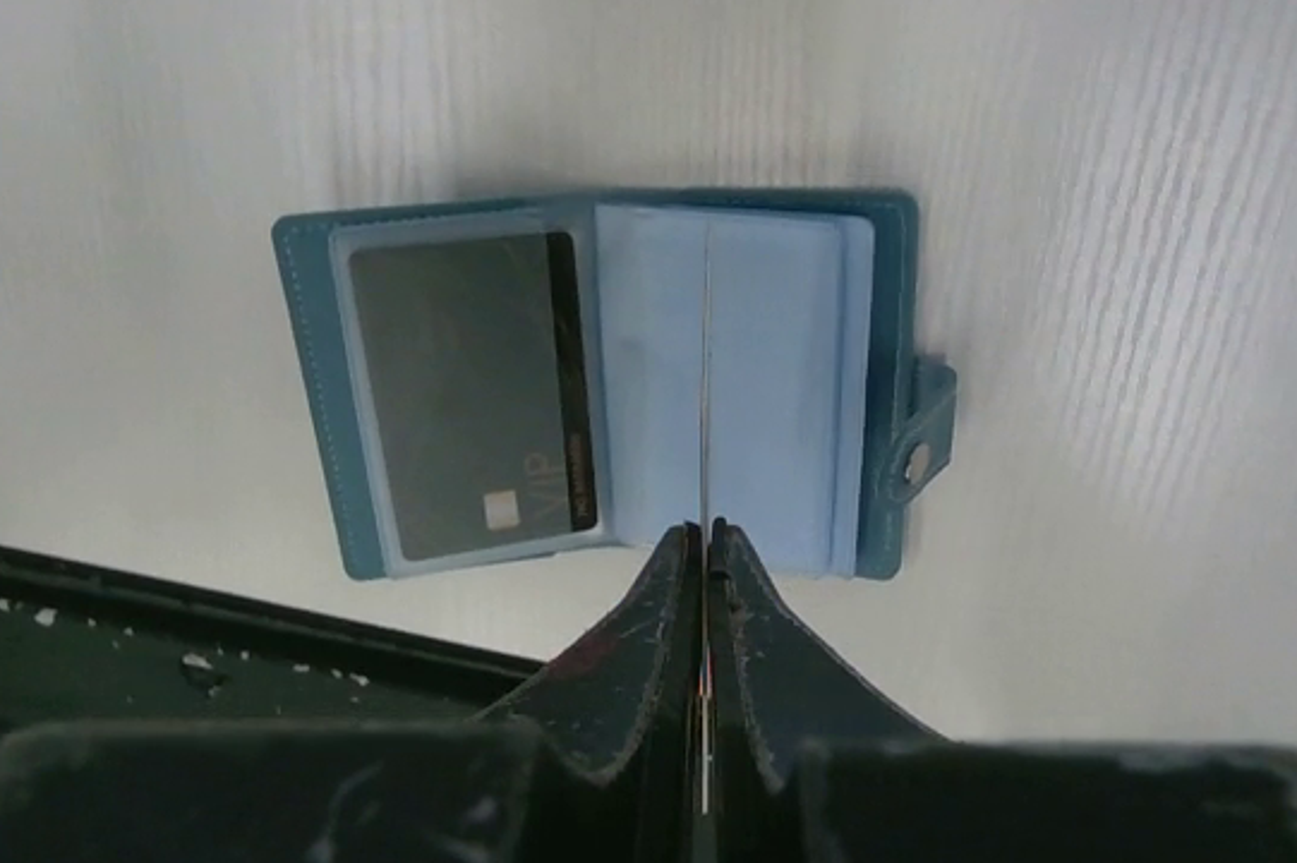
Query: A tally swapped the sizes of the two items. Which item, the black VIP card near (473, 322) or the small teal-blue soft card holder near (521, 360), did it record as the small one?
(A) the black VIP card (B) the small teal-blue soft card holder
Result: (B)
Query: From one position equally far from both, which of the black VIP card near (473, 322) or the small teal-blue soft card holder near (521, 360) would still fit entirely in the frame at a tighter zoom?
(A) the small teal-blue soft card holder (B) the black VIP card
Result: (B)
